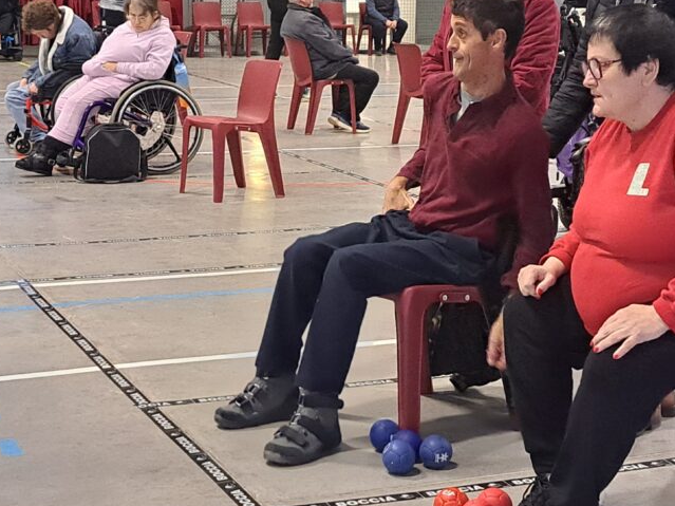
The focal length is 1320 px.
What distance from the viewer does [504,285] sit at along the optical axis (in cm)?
336

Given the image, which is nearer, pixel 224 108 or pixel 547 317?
pixel 547 317

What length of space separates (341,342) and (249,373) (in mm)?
836

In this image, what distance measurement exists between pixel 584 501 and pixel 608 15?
38.5 inches

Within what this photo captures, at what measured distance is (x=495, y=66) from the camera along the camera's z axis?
3365mm

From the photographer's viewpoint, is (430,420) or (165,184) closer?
(430,420)

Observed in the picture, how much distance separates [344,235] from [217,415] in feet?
1.96

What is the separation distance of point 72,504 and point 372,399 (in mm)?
1063

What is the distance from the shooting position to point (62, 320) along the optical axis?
4.70 metres

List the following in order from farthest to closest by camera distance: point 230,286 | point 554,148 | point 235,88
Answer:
point 235,88, point 230,286, point 554,148

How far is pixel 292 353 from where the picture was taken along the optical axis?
352 cm

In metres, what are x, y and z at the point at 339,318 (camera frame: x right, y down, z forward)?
(0.01, 0.16, 3.29)

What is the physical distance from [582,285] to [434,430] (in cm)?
95

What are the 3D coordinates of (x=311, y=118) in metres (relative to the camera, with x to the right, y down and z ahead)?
(-0.20, -1.04, 10.21)

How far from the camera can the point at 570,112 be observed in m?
3.60

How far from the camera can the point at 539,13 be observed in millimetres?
3891

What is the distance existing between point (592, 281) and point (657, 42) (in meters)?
0.50

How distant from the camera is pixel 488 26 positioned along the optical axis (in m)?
3.35

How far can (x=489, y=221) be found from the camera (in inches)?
133

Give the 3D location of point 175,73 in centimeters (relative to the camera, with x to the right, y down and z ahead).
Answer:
(-98, -109, 799)

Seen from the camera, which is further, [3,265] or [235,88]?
[235,88]

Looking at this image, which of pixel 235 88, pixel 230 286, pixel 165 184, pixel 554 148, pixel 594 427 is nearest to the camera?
pixel 594 427

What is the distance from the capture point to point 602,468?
2.57 m
